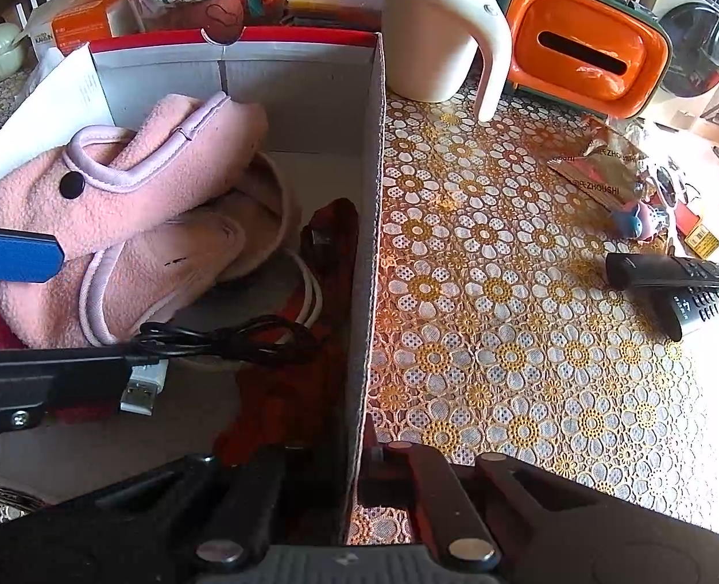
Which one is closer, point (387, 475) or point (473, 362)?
point (387, 475)

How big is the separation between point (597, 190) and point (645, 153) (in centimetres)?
7.4

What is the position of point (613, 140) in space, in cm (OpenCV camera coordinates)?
(21.3, -13.2, 30.5)

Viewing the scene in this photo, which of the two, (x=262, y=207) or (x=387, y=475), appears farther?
(x=262, y=207)

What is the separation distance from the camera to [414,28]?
0.28m

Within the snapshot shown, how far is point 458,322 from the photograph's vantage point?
0.725 ft

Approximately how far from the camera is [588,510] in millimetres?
60

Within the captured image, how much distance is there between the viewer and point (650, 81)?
0.30 metres

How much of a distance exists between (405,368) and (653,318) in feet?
0.59

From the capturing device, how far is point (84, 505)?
0.191ft

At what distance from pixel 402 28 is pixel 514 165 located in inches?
5.39

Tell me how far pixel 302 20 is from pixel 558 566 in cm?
49.4

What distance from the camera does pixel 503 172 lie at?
300 millimetres

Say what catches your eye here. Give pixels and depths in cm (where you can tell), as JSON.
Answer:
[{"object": "gold foil packet", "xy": [599, 167], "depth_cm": 30.6}, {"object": "floral lace tablecloth", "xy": [494, 312]}, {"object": "white cardboard box", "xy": [370, 180]}]

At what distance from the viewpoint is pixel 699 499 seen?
16.6 centimetres

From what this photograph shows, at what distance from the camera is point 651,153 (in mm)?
311

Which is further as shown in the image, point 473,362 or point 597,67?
point 597,67

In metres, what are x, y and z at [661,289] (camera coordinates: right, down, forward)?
(0.204, -0.007, 0.241)
